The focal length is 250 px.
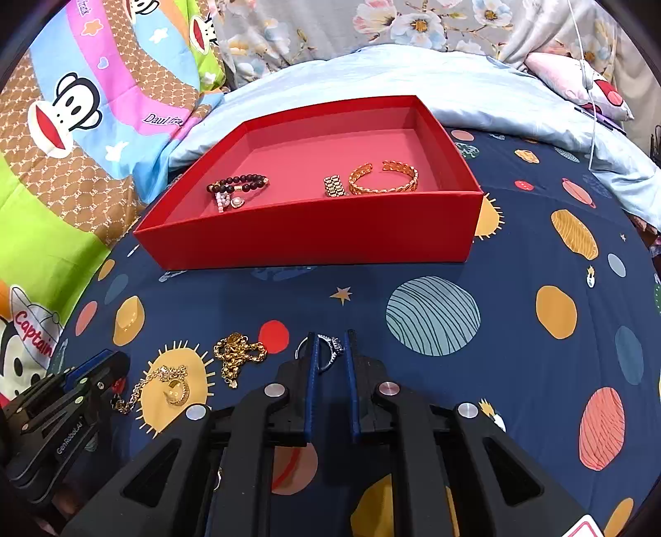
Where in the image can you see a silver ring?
[334, 347]

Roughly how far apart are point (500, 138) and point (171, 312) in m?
0.416

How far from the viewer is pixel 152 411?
11.6 centimetres

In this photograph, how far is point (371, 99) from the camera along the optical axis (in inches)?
10.23

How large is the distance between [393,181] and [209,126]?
416mm

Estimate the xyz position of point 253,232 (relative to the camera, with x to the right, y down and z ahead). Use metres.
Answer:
(-0.046, -0.027, 0.143)

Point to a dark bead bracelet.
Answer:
(237, 184)

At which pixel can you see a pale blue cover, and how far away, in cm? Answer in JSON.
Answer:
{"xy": [413, 74], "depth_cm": 45.2}

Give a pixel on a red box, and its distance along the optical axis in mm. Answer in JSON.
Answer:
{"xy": [313, 239], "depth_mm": 141}

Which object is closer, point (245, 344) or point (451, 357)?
point (451, 357)

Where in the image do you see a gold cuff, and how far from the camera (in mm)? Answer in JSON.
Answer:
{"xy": [383, 177], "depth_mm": 213}

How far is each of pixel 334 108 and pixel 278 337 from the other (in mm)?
289

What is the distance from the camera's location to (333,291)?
0.478ft

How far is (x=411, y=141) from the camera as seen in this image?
10.17 inches

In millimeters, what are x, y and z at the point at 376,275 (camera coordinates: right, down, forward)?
(25, -2, 146)

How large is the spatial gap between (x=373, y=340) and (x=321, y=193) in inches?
5.61

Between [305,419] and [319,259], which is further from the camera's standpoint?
[319,259]

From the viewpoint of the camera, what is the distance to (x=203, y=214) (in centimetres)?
23.9

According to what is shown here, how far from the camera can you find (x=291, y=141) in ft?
1.039

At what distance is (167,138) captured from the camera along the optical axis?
370 millimetres

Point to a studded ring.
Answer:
(334, 186)

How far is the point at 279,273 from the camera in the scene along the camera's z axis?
0.162 metres

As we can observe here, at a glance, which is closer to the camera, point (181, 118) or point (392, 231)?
point (392, 231)
